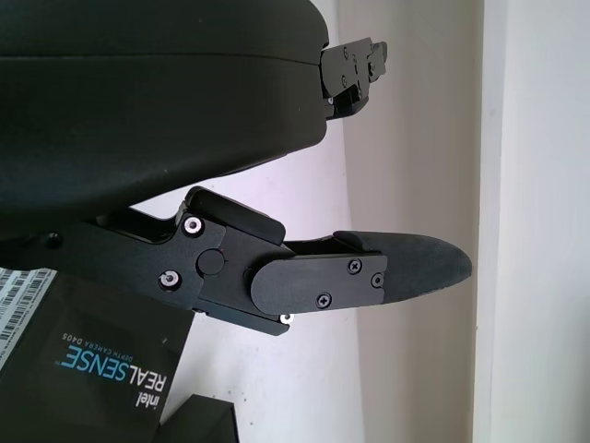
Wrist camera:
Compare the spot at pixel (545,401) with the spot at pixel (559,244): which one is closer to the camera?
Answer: the spot at pixel (559,244)
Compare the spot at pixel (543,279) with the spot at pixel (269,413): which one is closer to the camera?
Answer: the spot at pixel (269,413)
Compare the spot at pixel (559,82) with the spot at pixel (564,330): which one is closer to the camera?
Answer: the spot at pixel (559,82)
